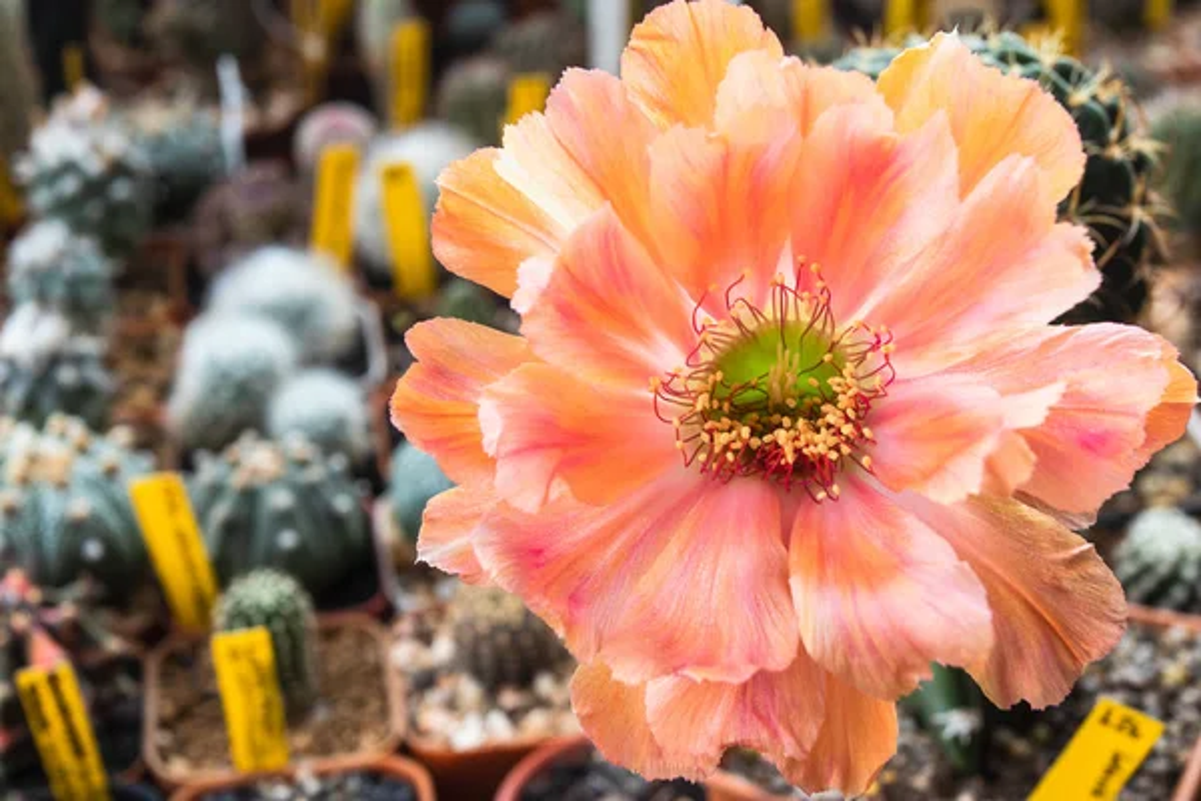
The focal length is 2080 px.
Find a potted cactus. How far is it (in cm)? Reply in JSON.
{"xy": [307, 677], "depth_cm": 54.5}
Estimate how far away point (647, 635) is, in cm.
35.1
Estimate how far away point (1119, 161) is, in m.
0.423
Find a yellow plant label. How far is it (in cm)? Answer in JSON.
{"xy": [175, 547], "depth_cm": 55.0}
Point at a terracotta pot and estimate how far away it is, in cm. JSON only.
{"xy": [223, 773], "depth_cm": 51.8}
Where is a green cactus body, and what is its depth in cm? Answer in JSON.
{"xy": [1103, 177], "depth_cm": 42.2}
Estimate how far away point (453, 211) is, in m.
0.363
